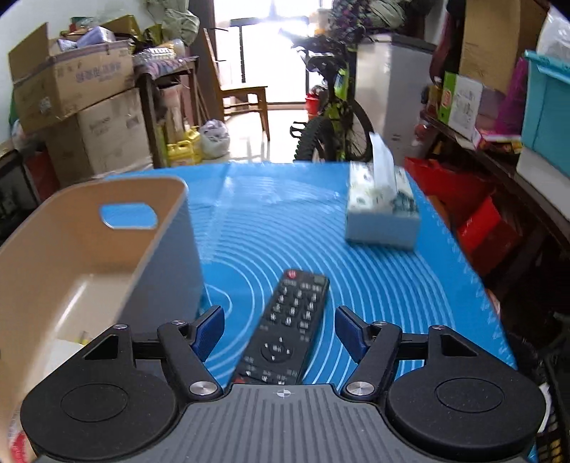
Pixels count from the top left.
The distance between the lens and the bin located at column 82, row 256 is 11 inches.
The camera is separated from the black remote located at column 289, row 327 by 9 inches.
Looking through the camera, the tissue box located at column 383, row 210 is about 11 inches away.
Looking at point column 480, row 198 and point column 76, row 199, the camera sits closer to point column 76, row 199.
The distance between the lens and point column 106, row 181 is 9 inches.
In camera coordinates, point column 261, row 255 has a depth of 12 inches.
Seen from the camera, the mat located at column 392, row 285 lies at a depth of 11 inches.
